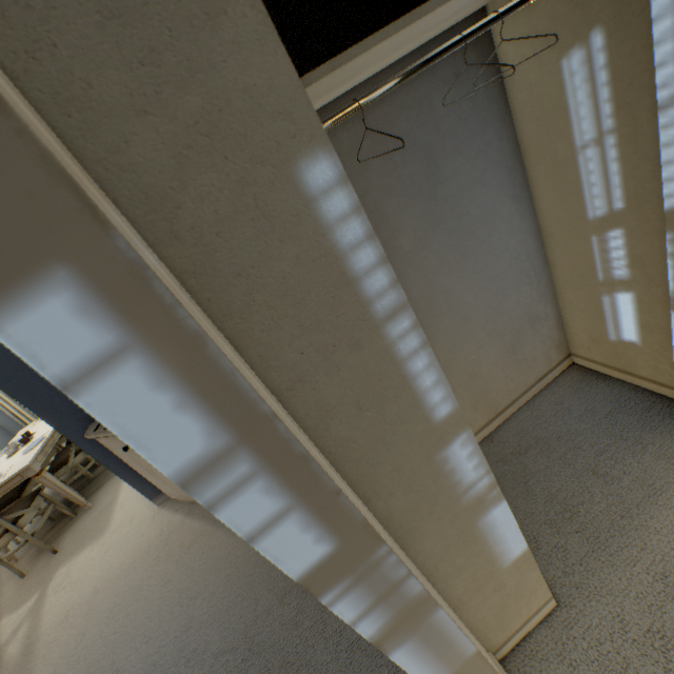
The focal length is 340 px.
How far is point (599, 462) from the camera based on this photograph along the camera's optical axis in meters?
1.52

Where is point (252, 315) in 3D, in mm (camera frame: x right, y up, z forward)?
(-133, 34, 530)

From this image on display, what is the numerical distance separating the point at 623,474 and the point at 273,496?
1.65m

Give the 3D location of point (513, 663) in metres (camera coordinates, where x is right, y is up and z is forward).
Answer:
(0.61, -1.13, 1.17)

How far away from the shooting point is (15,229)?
0.32 m

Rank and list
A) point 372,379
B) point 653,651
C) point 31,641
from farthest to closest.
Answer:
point 31,641 → point 653,651 → point 372,379

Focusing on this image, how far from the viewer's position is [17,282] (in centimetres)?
33

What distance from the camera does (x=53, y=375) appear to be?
0.37m

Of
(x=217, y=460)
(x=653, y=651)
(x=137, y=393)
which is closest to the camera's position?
(x=137, y=393)

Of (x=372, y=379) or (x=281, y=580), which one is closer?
(x=372, y=379)

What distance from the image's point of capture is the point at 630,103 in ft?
3.43

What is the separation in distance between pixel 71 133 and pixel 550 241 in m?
1.81

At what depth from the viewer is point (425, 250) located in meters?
1.42

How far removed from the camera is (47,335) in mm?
354

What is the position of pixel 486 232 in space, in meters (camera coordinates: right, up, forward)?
(0.67, 0.47, 1.50)

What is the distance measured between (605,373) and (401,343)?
179 centimetres

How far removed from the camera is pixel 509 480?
65.0 inches

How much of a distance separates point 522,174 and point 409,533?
1.51 m

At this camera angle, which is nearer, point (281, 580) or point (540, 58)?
point (540, 58)

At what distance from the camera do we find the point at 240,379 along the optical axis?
444mm

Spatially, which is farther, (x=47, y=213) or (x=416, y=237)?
(x=416, y=237)

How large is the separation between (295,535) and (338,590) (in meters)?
0.18

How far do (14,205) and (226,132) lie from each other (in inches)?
10.0
